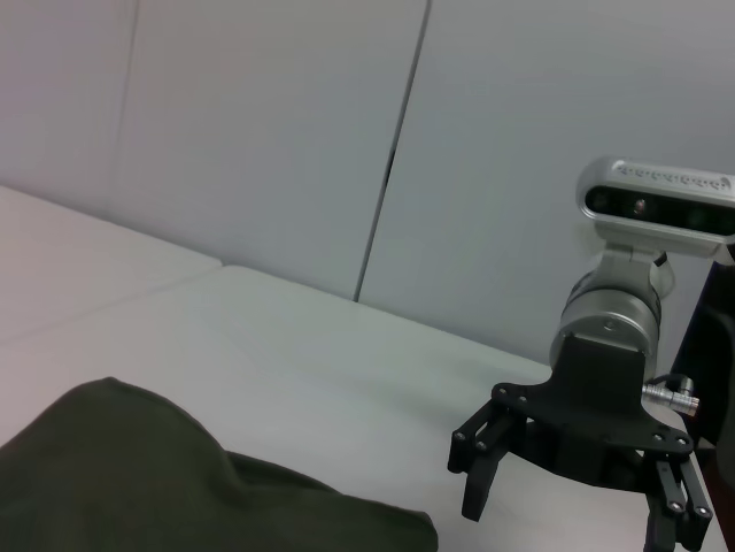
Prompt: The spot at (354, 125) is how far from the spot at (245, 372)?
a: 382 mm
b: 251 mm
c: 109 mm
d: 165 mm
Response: a

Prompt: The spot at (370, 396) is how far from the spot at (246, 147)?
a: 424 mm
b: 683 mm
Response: a

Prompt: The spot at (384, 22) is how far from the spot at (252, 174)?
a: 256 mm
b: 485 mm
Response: a

